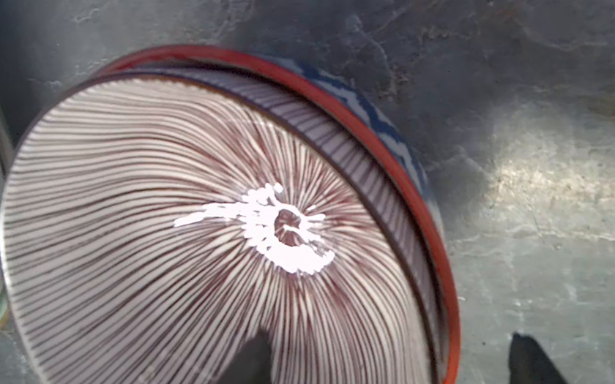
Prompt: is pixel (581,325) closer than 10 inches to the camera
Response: Yes.

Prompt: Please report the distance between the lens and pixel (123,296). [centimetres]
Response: 16.1 centimetres.

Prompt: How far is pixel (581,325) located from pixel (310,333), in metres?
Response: 0.087 metres.

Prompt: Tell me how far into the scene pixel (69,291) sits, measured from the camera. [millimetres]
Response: 153 millimetres.

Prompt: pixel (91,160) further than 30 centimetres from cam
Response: No.

